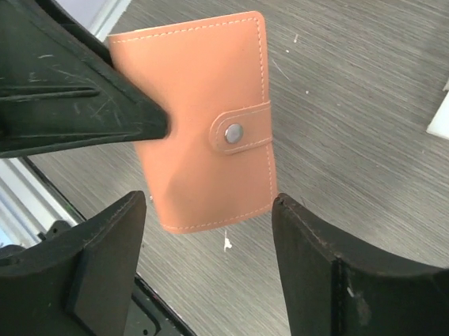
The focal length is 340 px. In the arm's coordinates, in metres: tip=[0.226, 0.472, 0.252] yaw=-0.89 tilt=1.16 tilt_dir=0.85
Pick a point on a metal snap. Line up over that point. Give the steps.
Metal snap: pixel (233, 132)
Going straight down, the gripper lands at: (231, 209)
Offset right in the image ≈ 0.009 m
Offset up in the image ≈ 0.034 m
Image right, in the arm's axes = (cos(yaw), sin(yaw)) = (cos(-0.89), sin(-0.89)) = (0.629, -0.777)
Image up, in the arm's axes = (-sin(yaw), cos(yaw)) = (0.777, 0.629)
Move = offset right * image right + offset up * image up = 0.009 * (0.629, -0.777) + 0.034 * (0.777, 0.629) = (0.032, 0.014) m
New position = tip + move = (0.226, 0.472) + (0.032, 0.014) = (0.258, 0.486) m
Length of the move = sqrt(0.032^2 + 0.014^2) = 0.035 m
Lined up already (within 0.02 m)? 0.035 >= 0.02, so no
